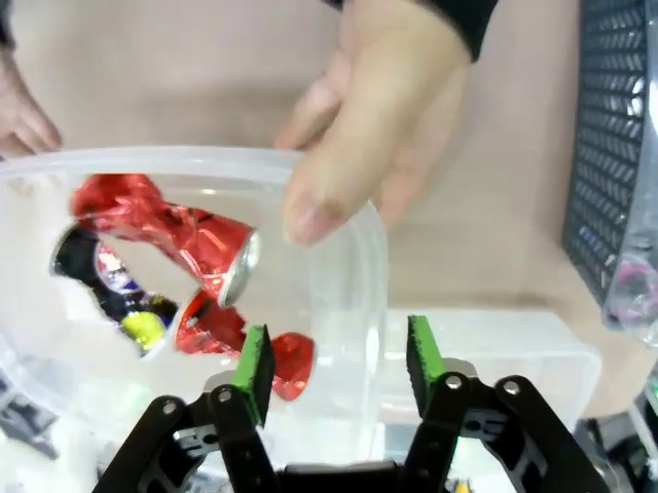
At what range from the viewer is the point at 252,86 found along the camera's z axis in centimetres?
32.1

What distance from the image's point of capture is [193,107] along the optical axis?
335 millimetres

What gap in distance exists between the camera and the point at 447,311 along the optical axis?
400 mm

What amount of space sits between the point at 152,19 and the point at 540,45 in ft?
1.234

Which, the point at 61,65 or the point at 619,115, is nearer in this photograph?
the point at 619,115

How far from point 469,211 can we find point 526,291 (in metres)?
0.122

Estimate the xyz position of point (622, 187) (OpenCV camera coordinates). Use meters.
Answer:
(0.229, -0.052, 0.224)

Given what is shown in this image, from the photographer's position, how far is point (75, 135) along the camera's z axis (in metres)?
0.361

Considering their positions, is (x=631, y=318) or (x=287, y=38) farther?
(x=287, y=38)

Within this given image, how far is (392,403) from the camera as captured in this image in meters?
0.473

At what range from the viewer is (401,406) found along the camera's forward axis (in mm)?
473

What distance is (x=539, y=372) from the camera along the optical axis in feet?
1.389

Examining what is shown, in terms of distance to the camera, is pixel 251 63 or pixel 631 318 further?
pixel 251 63

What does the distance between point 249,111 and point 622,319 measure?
38.1 cm

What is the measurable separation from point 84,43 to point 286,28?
242 millimetres

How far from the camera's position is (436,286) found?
38.9 cm

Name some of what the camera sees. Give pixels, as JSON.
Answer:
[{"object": "red can", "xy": [169, 231]}]

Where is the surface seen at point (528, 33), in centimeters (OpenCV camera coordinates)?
(18.1, -20.1, 26.3)
